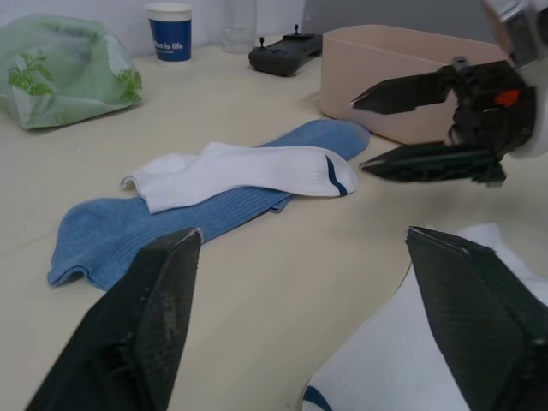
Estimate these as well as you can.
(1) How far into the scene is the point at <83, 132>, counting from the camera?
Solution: 37.9 cm.
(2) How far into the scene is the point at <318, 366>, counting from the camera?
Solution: 17.9 cm.
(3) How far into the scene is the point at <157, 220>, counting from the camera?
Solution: 25.6 cm.
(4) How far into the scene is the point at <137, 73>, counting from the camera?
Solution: 42.8 cm.
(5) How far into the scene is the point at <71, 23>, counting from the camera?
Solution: 41.5 cm.
